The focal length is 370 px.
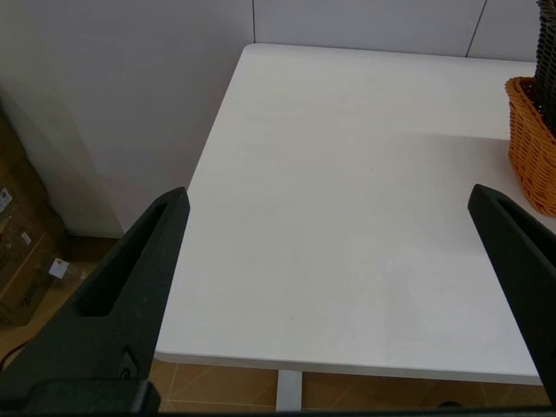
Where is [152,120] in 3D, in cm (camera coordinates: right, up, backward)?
(-26.8, 18.9, -82.7)

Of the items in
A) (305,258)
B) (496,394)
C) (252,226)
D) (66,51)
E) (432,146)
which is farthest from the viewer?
(496,394)

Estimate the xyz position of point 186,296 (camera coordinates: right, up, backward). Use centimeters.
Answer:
(-7.6, -7.4, -31.9)

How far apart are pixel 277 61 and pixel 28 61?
0.513m

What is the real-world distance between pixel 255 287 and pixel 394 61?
0.513 m

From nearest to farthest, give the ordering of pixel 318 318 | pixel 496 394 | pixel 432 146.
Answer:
pixel 318 318 → pixel 432 146 → pixel 496 394

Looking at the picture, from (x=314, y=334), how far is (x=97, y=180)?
2.890ft

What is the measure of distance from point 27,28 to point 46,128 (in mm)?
240

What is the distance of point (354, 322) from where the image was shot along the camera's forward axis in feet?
0.988

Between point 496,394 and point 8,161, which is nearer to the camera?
point 496,394

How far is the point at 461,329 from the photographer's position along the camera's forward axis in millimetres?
295

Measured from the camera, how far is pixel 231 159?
1.470 ft

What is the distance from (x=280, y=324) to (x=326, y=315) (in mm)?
38

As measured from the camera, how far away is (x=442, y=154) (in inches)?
18.22

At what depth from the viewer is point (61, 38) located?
715mm

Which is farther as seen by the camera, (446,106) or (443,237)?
(446,106)

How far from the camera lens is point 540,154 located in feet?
1.186

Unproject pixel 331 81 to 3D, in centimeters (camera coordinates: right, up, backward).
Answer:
(8.6, 20.1, -58.8)

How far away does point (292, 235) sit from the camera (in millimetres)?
366

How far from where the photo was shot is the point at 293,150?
0.463 metres

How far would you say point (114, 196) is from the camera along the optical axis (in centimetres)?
101.7

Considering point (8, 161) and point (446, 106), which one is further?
point (8, 161)

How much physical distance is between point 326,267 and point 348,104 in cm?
29.6
